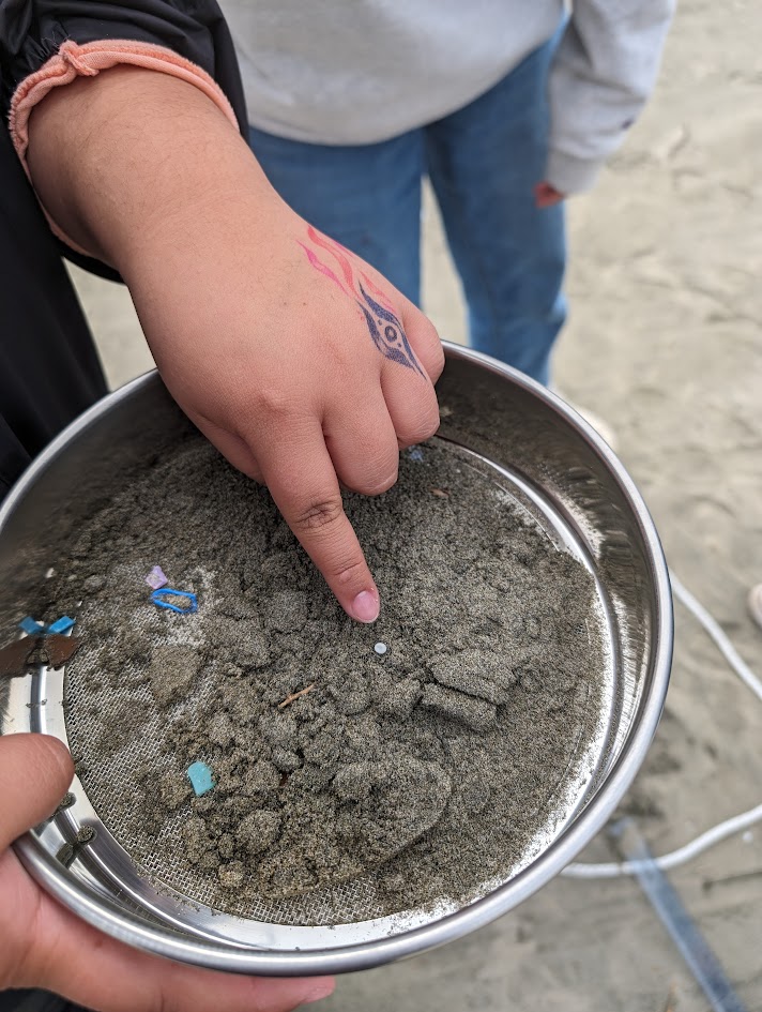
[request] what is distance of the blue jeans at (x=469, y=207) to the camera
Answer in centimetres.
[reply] It's roughly 102 centimetres from the lens.
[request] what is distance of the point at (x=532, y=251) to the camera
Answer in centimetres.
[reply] It's roughly 105 centimetres from the lens.
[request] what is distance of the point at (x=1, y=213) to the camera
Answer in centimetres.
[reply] It's roughly 60 centimetres from the lens.
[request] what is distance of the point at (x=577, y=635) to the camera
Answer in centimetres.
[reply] It's roughly 62 centimetres from the lens.
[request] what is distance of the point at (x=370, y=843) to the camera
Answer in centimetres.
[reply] It's roughly 55 centimetres from the lens.
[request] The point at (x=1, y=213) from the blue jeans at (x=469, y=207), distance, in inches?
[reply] Close to 22 inches.
